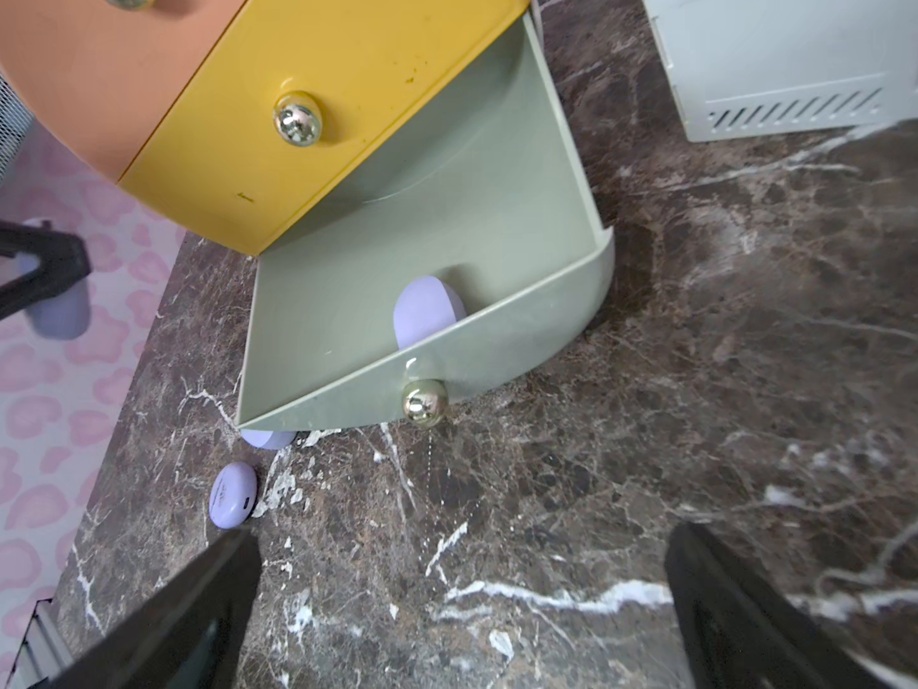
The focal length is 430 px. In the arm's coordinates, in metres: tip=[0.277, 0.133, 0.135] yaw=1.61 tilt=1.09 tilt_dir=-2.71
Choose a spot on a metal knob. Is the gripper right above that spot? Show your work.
Metal knob: at (299, 114)
Going straight down, the gripper lands at: (629, 556)
Offset right in the image ≈ -0.076 m
Offset up in the image ≈ 0.167 m
Image right, in the arm's axes = (cos(yaw), sin(yaw)) = (cos(1.61), sin(1.61)) = (-0.039, 0.999)
Image up, in the arm's axes = (-sin(yaw), cos(yaw)) = (-0.999, -0.039)
Move = offset right * image right + offset up * image up = -0.076 * (-0.039, 0.999) + 0.167 * (-0.999, -0.039) = (-0.164, -0.082) m
Goal = tip + move = (0.277, 0.133) + (-0.164, -0.082) = (0.113, 0.051) m
Length of the move = sqrt((-0.164)^2 + (-0.082)^2) = 0.183 m
Lined up (within 0.02 m)? 0.183 >= 0.02, so no
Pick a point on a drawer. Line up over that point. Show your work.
Drawer: at (370, 14)
Going straight down, the gripper lands at: (629, 556)
Offset right in the image ≈ -0.029 m
Offset up in the image ≈ 0.188 m
Image right, in the arm's axes = (cos(yaw), sin(yaw)) = (cos(1.61), sin(1.61)) = (-0.039, 0.999)
Image up, in the arm's axes = (-sin(yaw), cos(yaw)) = (-0.999, -0.039)
Move = offset right * image right + offset up * image up = -0.029 * (-0.039, 0.999) + 0.188 * (-0.999, -0.039) = (-0.187, -0.036) m
Goal = tip + move = (0.277, 0.133) + (-0.187, -0.036) = (0.090, 0.097) m
Length of the move = sqrt((-0.187)^2 + (-0.036)^2) = 0.190 m
Lined up to begin with (within 0.02 m)? 0.190 >= 0.02, so no
